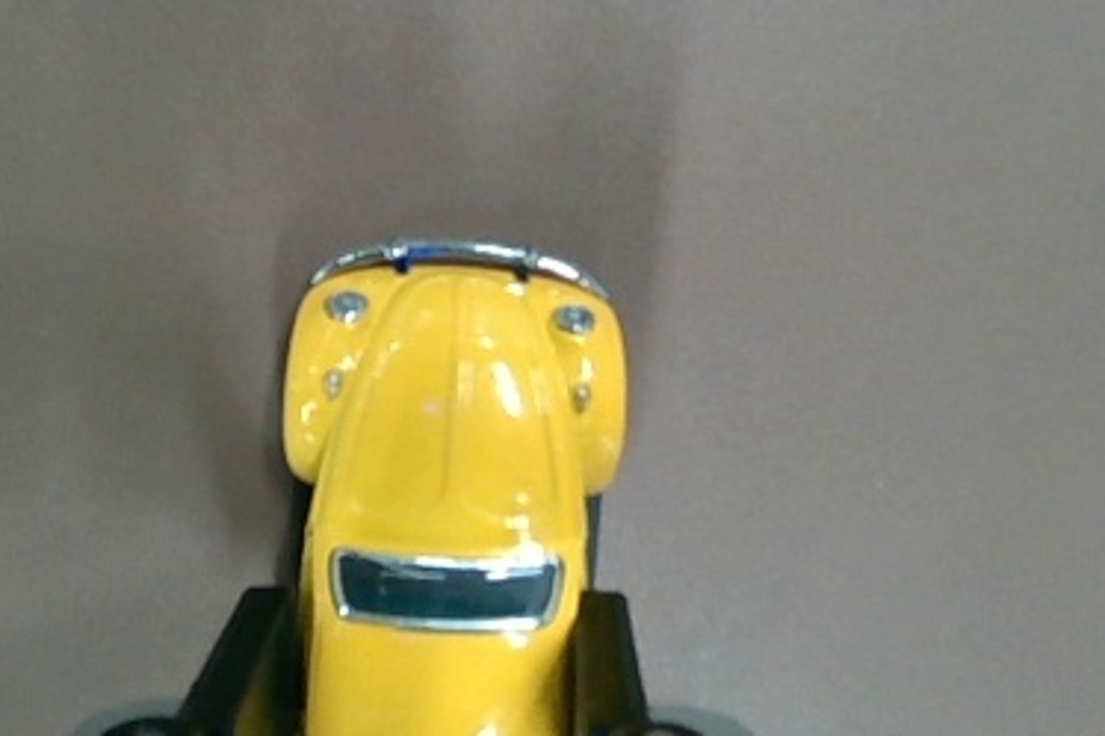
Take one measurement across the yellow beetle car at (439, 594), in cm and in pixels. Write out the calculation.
Actual span ≈ 3.4 cm
Endpoints: (298, 591), (576, 597)
Span in the image = √((576 − 298)² + (597 − 591)²) = 278 px
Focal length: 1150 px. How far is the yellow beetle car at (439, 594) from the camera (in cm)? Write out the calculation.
Distance = focal length × actual span ÷ span in the image = 1150 × 3.4 ÷ 278 = 14.1 cm
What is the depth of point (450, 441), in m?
0.142
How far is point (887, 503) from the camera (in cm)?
18.6
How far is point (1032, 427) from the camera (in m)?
0.187
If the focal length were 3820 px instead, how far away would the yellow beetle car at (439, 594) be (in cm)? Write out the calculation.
Distance = focal length × actual span ÷ span in the image = 3820 × 3.4 ÷ 278 = 46.7 cm
